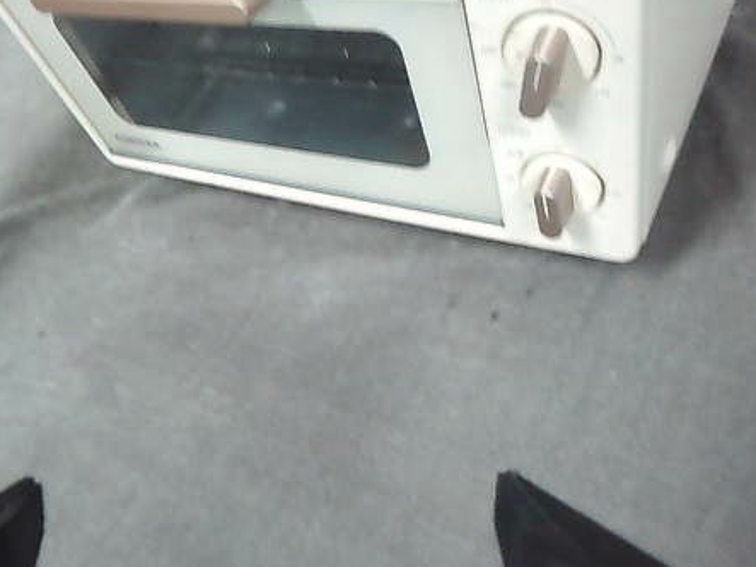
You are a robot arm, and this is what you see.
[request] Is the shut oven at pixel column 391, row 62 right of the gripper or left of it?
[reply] right
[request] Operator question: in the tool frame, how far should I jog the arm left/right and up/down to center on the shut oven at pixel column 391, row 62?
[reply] right: 5.5 centimeters, up: 5.3 centimeters
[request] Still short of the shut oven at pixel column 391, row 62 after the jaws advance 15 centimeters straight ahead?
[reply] yes
